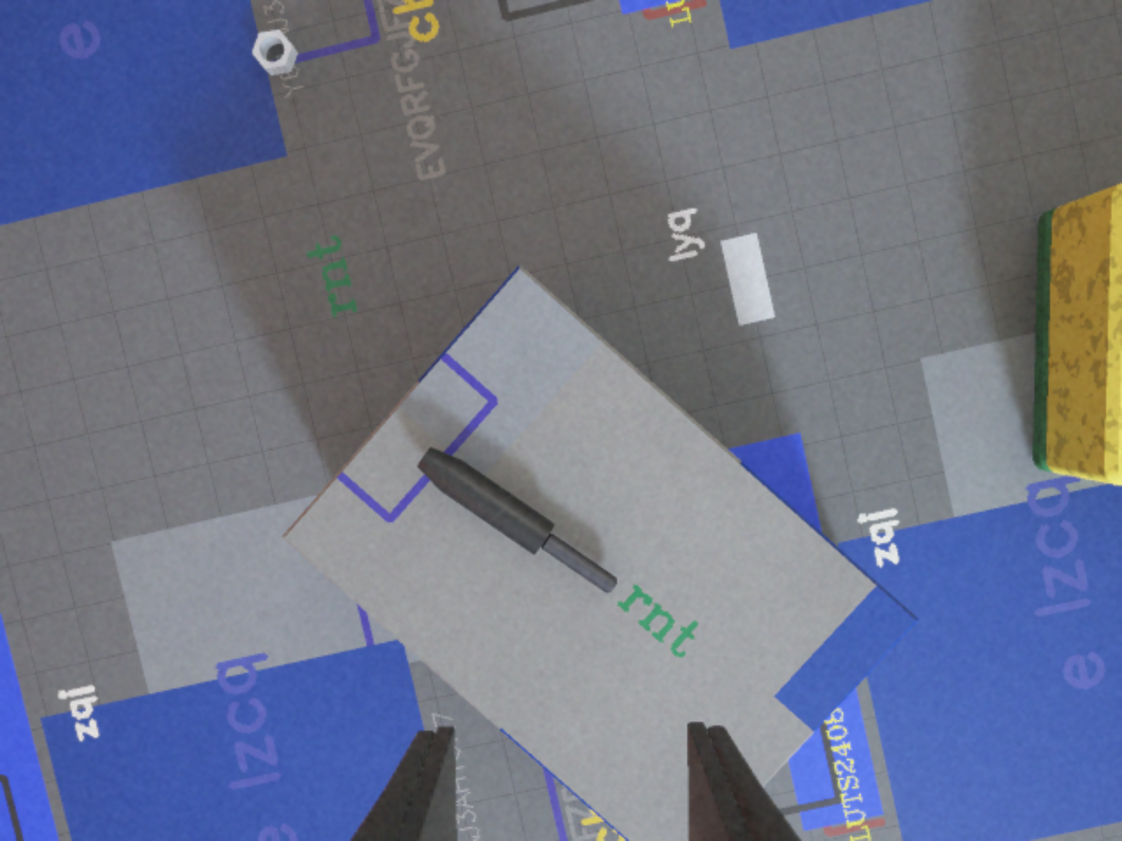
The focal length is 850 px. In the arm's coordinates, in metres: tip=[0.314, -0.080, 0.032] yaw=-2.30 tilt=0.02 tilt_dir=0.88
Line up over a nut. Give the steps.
Nut: pixel (263, 48)
Where the gripper would land: (576, 626)
Offset right in the picture ≈ -0.085 m
Offset up in the picture ≈ 0.146 m
Picture right, in the arm's axes = (cos(yaw), sin(yaw)) = (cos(-2.30), sin(-2.30)) = (-0.666, -0.746)
Picture up, in the arm's axes = (-sin(yaw), cos(yaw)) = (0.746, -0.666)
Move = offset right * picture right + offset up * picture up = -0.085 * (-0.666, -0.746) + 0.146 * (0.746, -0.666) = (0.166, -0.034) m
New position = tip + move = (0.314, -0.080) + (0.166, -0.034) = (0.480, -0.114) m
Distance to move = sqrt(0.166^2 + (-0.034)^2) = 0.169 m
Lined up to begin with (within 0.02 m)? 0.169 >= 0.02, so no
